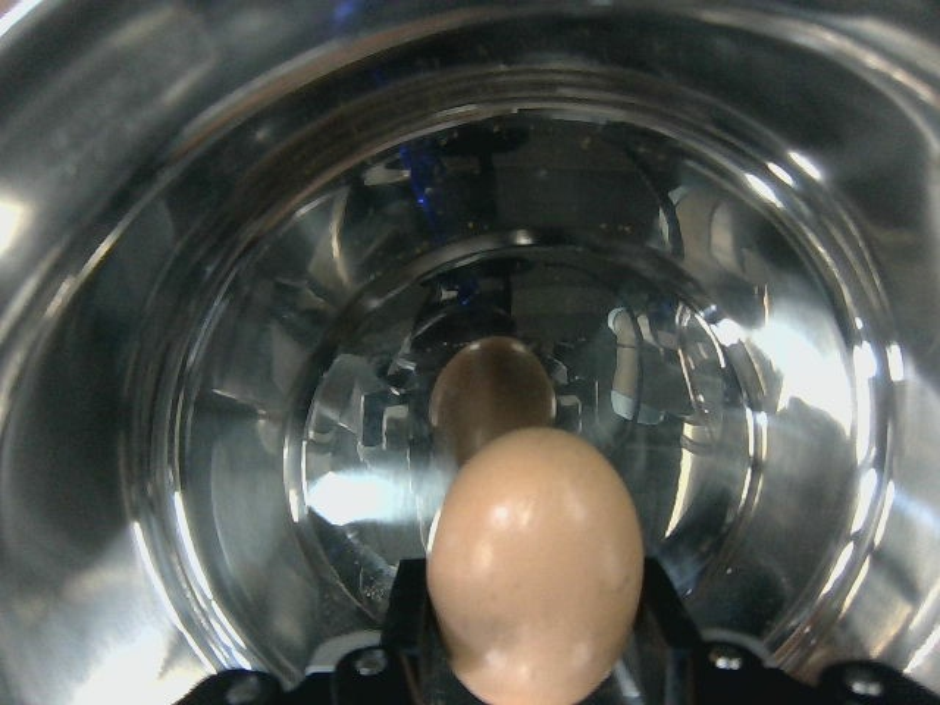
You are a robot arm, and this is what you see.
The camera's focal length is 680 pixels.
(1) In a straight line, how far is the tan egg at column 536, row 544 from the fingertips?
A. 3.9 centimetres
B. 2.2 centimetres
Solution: A
